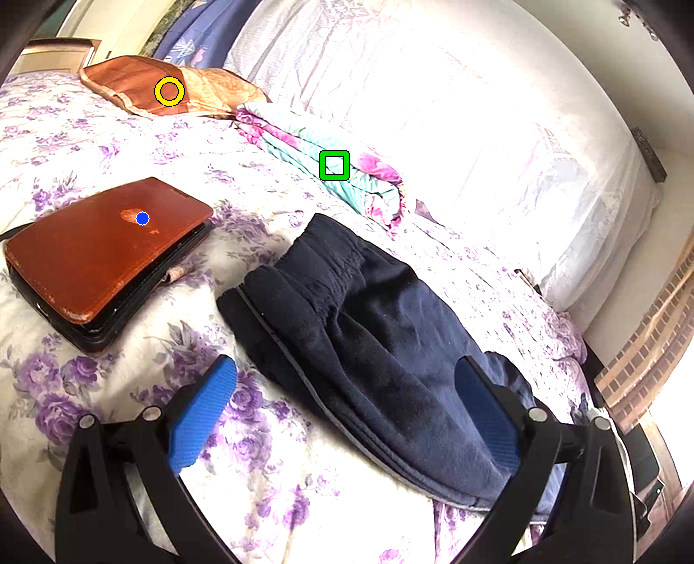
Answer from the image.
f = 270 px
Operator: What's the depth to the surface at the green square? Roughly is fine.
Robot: 48 centimetres
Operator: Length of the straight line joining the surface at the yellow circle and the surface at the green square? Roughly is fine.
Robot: 36 centimetres
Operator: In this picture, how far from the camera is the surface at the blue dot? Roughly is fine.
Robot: 12 centimetres
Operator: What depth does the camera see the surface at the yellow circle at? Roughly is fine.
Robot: 30 centimetres
